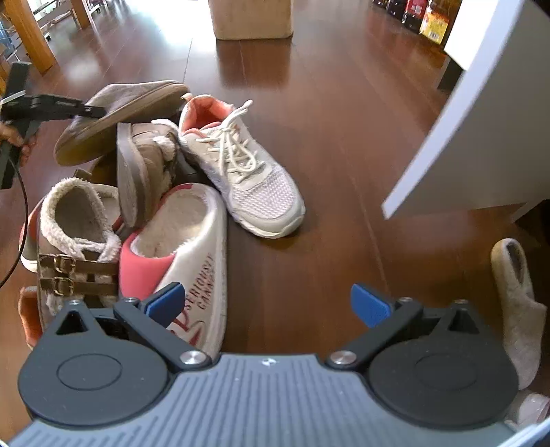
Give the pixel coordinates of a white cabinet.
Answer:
[487,120]

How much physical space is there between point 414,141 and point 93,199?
1.689ft

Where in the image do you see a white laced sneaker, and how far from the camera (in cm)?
[240, 172], 29.8 cm

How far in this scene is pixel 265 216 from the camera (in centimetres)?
29.8

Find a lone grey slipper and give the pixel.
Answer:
[515,302]

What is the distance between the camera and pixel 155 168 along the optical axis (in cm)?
24.4

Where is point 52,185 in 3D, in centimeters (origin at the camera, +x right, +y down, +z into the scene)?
(-45.8, -8.6, 38.6)

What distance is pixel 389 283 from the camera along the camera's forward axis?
0.310m

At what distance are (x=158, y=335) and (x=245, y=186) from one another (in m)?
0.246

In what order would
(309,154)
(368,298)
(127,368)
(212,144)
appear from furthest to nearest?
(309,154)
(212,144)
(368,298)
(127,368)

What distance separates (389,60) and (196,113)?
553 mm

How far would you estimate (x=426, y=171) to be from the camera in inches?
6.04

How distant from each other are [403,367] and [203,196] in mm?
296

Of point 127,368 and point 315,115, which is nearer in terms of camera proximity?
point 127,368

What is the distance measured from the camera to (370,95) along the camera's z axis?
0.459 meters

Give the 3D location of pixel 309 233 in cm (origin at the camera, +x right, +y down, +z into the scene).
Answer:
(5.1, 0.9, 33.9)

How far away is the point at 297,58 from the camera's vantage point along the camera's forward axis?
0.514 meters

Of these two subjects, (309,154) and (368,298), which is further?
(309,154)

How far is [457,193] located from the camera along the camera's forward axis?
0.174 m

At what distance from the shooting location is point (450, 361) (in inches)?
1.92
